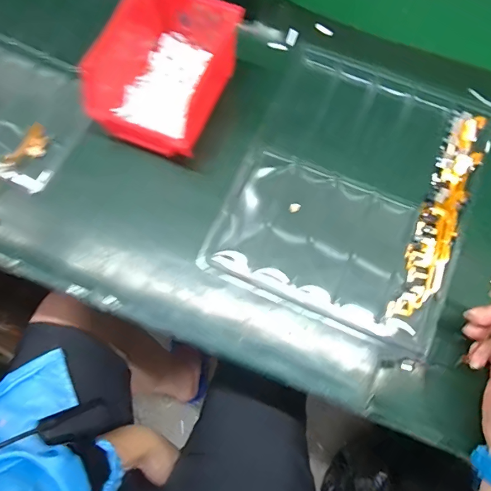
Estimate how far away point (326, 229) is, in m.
0.37
